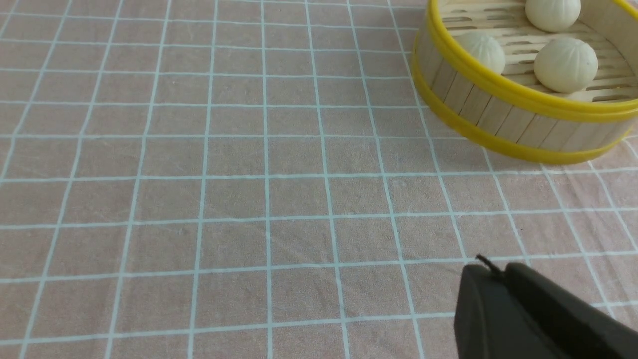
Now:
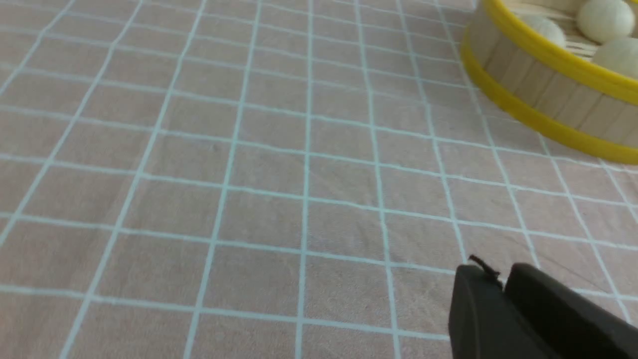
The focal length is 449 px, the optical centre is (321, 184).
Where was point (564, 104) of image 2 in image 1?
[503, 123]
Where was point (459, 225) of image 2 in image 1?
[406, 266]
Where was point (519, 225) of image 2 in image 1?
[460, 254]
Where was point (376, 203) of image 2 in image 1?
[331, 259]
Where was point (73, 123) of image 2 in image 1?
[57, 232]
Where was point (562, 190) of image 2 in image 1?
[502, 208]
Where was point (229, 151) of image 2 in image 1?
[197, 233]
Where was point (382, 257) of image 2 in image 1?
[338, 315]
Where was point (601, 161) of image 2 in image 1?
[542, 166]
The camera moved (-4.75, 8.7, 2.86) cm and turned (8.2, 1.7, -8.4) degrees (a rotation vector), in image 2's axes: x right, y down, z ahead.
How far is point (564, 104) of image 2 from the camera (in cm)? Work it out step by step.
Match in image 1: (503, 123)
Lens distortion: small
Without the rotation = (503, 123) rotated by (-8.2, -1.7, 8.4) degrees = (489, 213)
Disparity in y = 213 - 104 = 109 px
Pixels from centre = 213 - 184 = 29 px
Depth = (focal length × move down - pixels from centre × move ahead) / disparity = (449 × 8.7 - 29 × 2.86) / 109 = (3906.3 - 82.94) / 109 = 3823.36 / 109 = 35.1 cm
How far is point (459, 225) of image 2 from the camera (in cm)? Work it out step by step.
Match in image 1: (406, 266)
Lens distortion: small
Without the rotation = (406, 266) rotated by (-8.2, -1.7, 8.4) degrees = (377, 345)
Disparity in y = 345 - 225 = 120 px
Pixels from centre = 345 - 184 = 161 px
Depth = (focal length × move down - pixels from centre × move ahead) / disparity = (449 × 8.7 - 161 × 2.86) / 120 = (3906.3 - 460.46) / 120 = 3445.84 / 120 = 28.7 cm
